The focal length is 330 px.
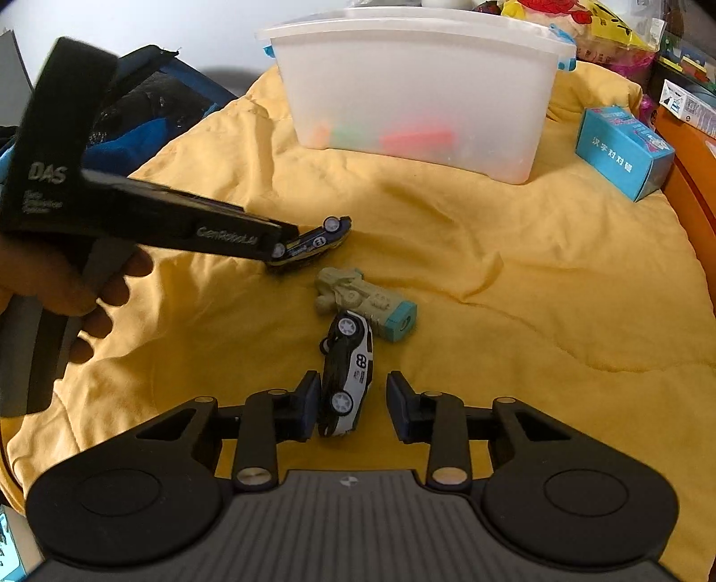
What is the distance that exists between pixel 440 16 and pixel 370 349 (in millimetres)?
389

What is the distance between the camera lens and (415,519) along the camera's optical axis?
1.78 inches

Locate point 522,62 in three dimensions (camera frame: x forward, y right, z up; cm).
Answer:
(17.4, 12.2, 17.0)

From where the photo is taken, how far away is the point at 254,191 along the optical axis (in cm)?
28.0

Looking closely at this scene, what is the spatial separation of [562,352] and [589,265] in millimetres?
83

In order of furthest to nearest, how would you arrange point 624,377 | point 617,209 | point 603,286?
point 617,209 > point 603,286 > point 624,377

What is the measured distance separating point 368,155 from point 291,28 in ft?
0.475

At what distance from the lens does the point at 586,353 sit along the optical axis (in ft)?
0.531

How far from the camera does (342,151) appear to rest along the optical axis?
31.2 cm

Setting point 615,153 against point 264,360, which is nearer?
point 264,360

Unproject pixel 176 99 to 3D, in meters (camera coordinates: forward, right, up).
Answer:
(0.661, -0.453, 0.510)

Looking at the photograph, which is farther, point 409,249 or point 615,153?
point 615,153

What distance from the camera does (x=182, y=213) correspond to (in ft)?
0.398

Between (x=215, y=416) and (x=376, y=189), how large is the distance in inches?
9.11

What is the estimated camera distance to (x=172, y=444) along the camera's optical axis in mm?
61

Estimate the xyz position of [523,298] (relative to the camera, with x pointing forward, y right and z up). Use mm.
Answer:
(190, 107, 0)

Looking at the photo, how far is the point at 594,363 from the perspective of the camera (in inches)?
6.18

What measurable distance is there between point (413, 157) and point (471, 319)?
0.589 feet

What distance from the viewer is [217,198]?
0.916 ft

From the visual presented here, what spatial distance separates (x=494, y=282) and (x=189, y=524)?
8.02 inches

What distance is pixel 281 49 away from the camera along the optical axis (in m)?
0.239

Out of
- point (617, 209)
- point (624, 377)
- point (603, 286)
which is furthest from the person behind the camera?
point (617, 209)

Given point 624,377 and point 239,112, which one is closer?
point 624,377
